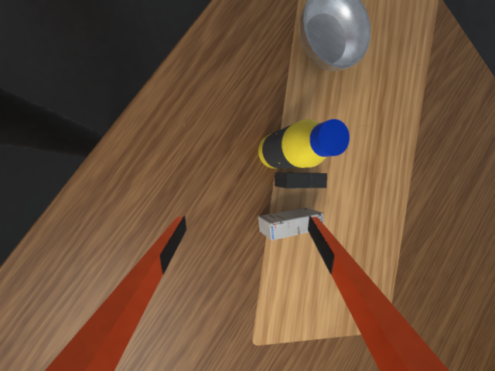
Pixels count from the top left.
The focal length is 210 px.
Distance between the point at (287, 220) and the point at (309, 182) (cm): 5.6
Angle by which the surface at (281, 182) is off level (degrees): 90
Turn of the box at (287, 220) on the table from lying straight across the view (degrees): 7
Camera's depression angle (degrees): 73
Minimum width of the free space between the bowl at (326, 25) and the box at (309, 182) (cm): 13.7
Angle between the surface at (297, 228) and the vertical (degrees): 90
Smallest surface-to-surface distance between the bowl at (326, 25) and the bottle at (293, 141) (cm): 10.0
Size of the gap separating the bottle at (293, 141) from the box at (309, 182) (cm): 0.5
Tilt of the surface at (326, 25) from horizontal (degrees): 0
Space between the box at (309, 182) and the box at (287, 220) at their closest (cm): 3.1
